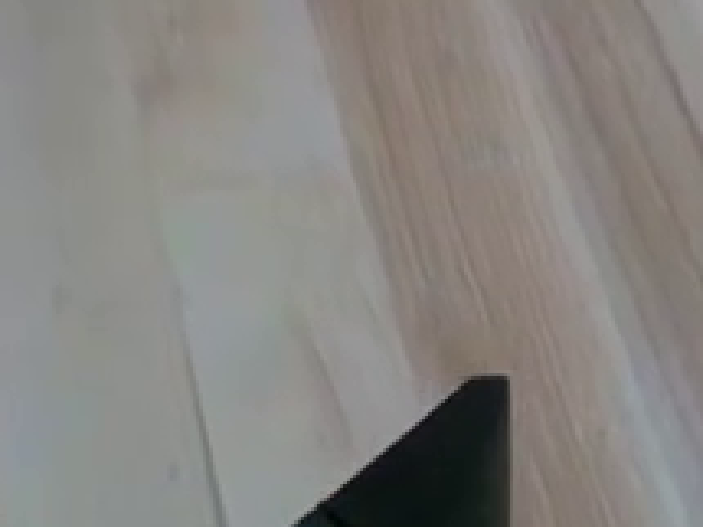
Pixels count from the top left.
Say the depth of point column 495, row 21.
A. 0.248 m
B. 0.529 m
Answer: A. 0.248 m
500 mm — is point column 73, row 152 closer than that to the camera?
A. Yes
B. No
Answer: A. Yes
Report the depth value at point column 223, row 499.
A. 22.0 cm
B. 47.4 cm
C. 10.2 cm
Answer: A. 22.0 cm
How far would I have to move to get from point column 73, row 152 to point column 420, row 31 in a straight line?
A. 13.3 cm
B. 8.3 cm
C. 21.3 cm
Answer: B. 8.3 cm
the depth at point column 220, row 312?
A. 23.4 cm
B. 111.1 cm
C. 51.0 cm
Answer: A. 23.4 cm
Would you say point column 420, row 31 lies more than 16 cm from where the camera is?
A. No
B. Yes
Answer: B. Yes
